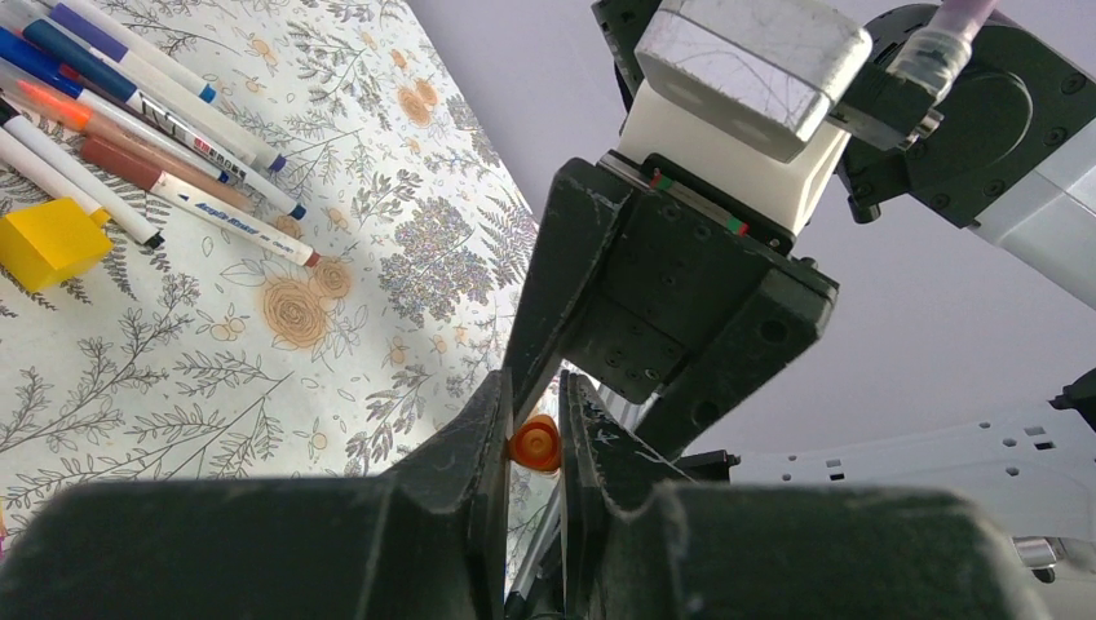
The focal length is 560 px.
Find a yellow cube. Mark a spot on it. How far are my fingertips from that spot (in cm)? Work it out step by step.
Where the fingertips would meet: pixel (542, 386), depth ≈ 14.9 cm
Yellow cube: pixel (54, 244), depth ≈ 21.5 cm
Ahead = object depth - fingertip depth = 21.5 - 14.9 = 6.6 cm
Right of the fingertips ≈ -19.2 cm
Down from the fingertips ≈ -4.7 cm
Total distance = √(ahead² + right² + down²) = √(6.6² + (-19.2)² + (-4.7)²) = 20.8 cm
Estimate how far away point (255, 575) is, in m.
0.030
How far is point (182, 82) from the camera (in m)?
0.311
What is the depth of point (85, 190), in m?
0.248
